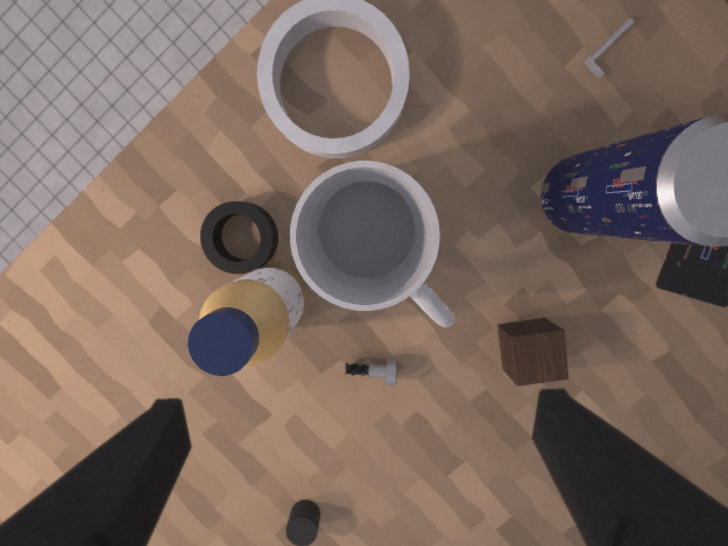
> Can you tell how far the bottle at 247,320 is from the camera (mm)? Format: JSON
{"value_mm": 212}
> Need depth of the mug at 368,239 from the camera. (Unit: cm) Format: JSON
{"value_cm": 31.2}
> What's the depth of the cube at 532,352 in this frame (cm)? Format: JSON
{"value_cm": 29.0}
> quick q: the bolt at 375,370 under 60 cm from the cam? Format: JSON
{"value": true}
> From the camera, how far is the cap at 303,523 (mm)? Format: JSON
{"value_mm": 323}
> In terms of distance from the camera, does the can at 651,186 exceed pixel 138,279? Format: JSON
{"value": false}
